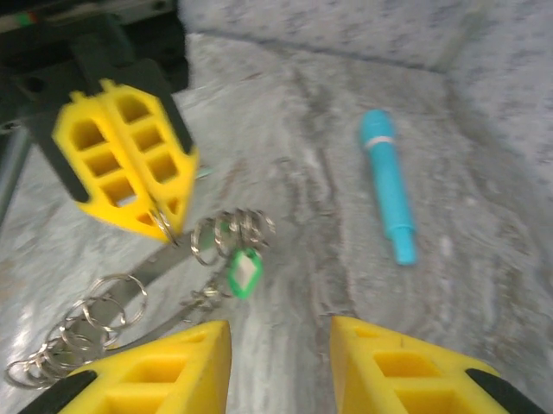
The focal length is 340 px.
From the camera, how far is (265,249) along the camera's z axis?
0.33m

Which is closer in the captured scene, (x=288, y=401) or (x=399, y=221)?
(x=288, y=401)

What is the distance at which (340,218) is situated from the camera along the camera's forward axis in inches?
15.13

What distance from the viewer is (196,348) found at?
0.07 metres

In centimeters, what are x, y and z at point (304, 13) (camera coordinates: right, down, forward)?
(5.0, -36.2, 62.4)

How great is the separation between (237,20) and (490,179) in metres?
0.51

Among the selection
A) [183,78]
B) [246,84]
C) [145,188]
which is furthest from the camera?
[246,84]

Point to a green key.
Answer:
[244, 272]

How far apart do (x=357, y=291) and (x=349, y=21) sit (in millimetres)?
553

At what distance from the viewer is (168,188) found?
0.445 ft

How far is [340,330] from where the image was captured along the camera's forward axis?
81 millimetres

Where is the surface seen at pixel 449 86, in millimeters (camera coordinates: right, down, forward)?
(362, -254, 703)

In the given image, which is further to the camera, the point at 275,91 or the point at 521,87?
the point at 521,87

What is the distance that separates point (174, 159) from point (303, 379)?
212 mm

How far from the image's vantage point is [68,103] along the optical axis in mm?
121

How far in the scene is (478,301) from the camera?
358 millimetres

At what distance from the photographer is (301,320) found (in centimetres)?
29.6

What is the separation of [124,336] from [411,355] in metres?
0.24
